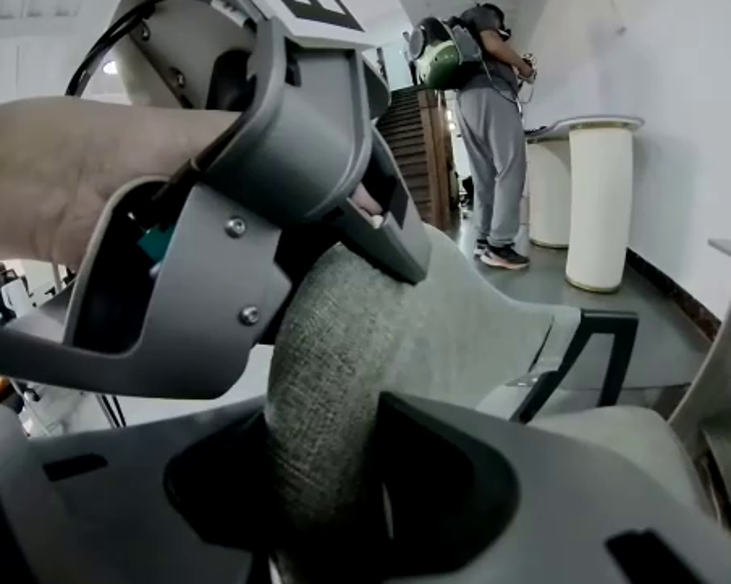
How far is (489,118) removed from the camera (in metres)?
1.011

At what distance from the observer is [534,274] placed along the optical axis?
1.149 meters

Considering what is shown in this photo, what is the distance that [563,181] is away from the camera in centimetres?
120.3

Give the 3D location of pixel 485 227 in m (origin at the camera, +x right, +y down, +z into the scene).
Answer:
(0.737, -0.383, 1.384)

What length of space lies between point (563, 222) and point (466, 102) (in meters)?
0.961

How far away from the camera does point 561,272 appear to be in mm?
1105

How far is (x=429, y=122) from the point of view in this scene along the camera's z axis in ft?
5.805

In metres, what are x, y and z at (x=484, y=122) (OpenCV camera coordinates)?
(0.633, -0.862, 1.036)

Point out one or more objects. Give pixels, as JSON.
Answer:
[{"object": "thicker padded backrest", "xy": [337, 387]}]

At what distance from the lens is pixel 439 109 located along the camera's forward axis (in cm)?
173.3

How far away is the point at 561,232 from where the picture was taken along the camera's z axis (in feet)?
4.430

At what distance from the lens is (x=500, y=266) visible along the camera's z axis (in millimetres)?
1300
